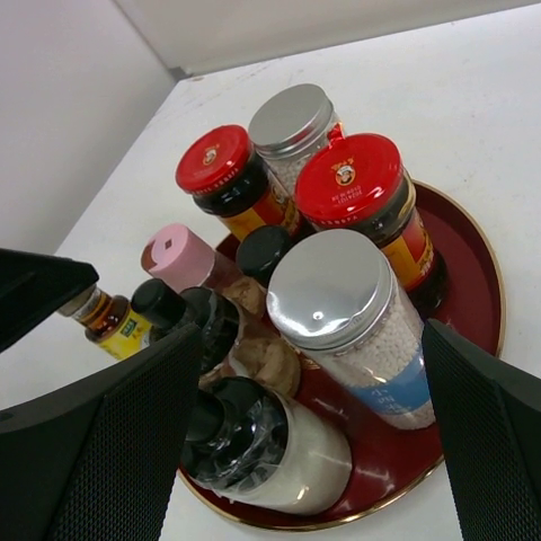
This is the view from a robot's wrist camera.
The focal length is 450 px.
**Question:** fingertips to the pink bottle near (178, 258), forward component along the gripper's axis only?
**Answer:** 14.1 centimeters.

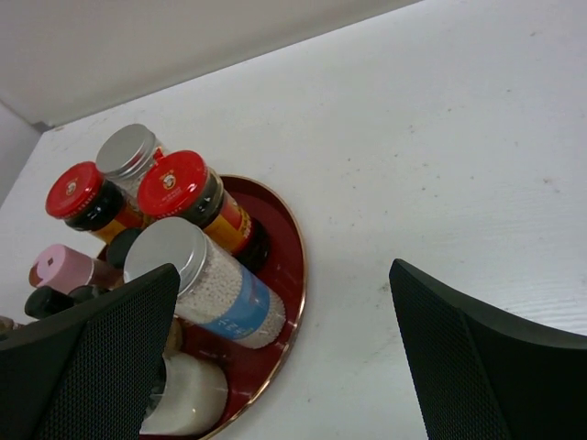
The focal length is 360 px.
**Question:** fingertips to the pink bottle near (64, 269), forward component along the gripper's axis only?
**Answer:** 10.6 centimeters.

